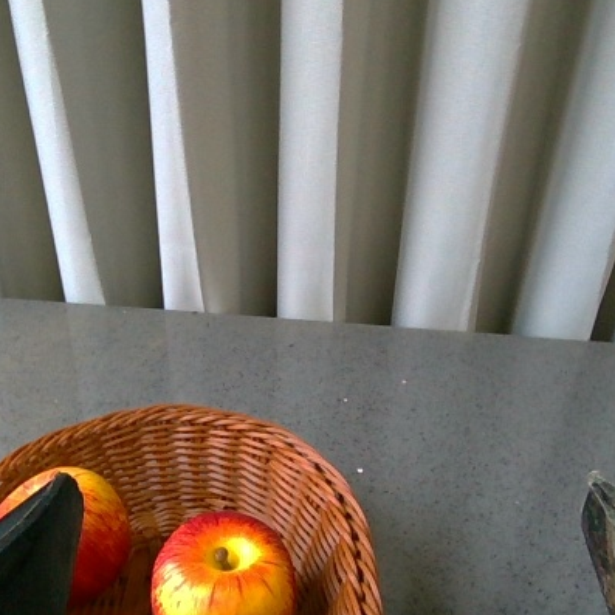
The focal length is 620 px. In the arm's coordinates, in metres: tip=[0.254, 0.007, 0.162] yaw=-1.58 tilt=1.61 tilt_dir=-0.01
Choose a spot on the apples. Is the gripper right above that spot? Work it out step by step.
Apples: pixel (222, 587)
Going straight down, the gripper lands: below the image
Offset right in the image ~ -0.025 m
Offset up in the image ~ 0.119 m
Image right, in the arm's axes = (cos(yaw), sin(yaw)) = (cos(-1.58), sin(-1.58)) = (-0.009, -1.000)
Image up, in the arm's axes = (-sin(yaw), cos(yaw)) = (1.000, -0.009)
Move = offset right * image right + offset up * image up = -0.025 * (-0.009, -1.000) + 0.119 * (1.000, -0.009) = (0.119, 0.024) m
Goal = tip + move = (0.254, 0.007) + (0.119, 0.024) = (0.373, 0.031) m
Length of the move = sqrt(0.119**2 + 0.024**2) = 0.121 m
Lined up (within 0.02 m)? 0.121 >= 0.02, so no
